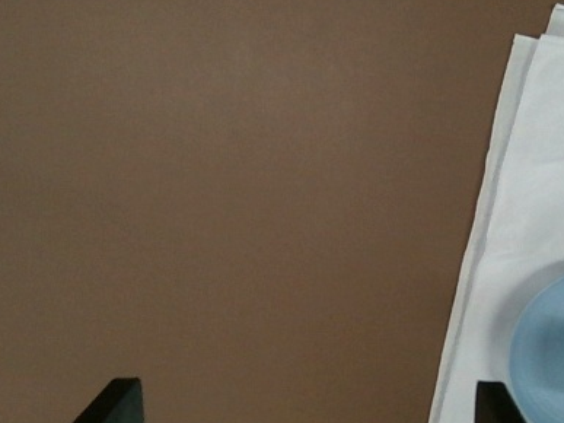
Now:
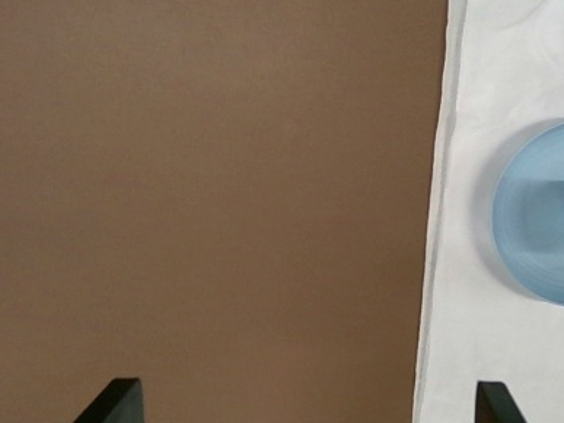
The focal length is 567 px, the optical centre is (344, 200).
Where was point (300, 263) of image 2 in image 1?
[312, 362]
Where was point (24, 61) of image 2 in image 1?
[78, 130]
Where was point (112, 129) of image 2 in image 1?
[150, 205]
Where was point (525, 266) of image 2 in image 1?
[539, 404]
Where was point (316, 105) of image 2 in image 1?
[349, 211]
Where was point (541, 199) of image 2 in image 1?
out of view
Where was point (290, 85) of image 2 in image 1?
[326, 188]
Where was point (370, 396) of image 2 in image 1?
out of view
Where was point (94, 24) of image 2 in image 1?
[148, 104]
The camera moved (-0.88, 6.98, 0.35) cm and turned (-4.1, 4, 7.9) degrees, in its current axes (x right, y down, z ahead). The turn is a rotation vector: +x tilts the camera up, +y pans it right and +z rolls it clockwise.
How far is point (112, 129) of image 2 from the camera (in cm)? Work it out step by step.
In image 1: (150, 205)
Lens distortion: small
With the camera's turn undone = (150, 205) rotated by (4.1, -4, -7.9) degrees = (104, 194)
Shift in y = 194 − 129 = 65 px
Pixels from centre = 194 − 200 = -6 px
Depth = (focal length × move down − pixels from centre × move ahead) ÷ shift = (567 × 6.98 − (-6) × 0.35) ÷ 65 = (3957.66 − (-2.1)) ÷ 65 = 3959.76 ÷ 65 = 60.9 cm
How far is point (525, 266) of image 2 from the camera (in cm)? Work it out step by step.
In image 1: (539, 404)
Lens distortion: small
With the camera's turn undone = (539, 404) rotated by (4.1, -4, -7.9) degrees = (514, 331)
Shift in y = 331 − 266 = 65 px
Pixels from centre = 331 − 200 = 131 px
Depth = (focal length × move down − pixels from centre × move ahead) ÷ shift = (567 × 6.98 − 131 × 0.35) ÷ 65 = (3957.66 − 45.85) ÷ 65 = 3911.81 ÷ 65 = 60.2 cm
